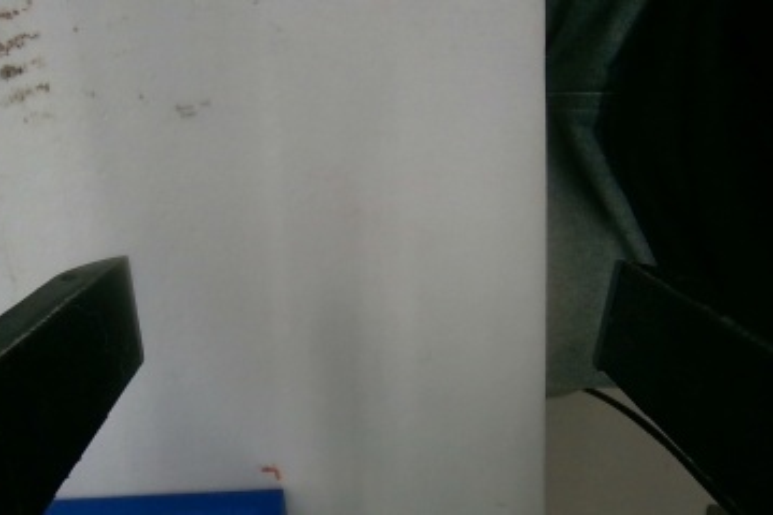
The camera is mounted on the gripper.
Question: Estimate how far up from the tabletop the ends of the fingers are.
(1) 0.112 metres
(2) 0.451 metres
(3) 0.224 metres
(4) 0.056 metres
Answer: (1)

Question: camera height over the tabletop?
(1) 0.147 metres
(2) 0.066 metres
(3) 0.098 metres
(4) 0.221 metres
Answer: (4)

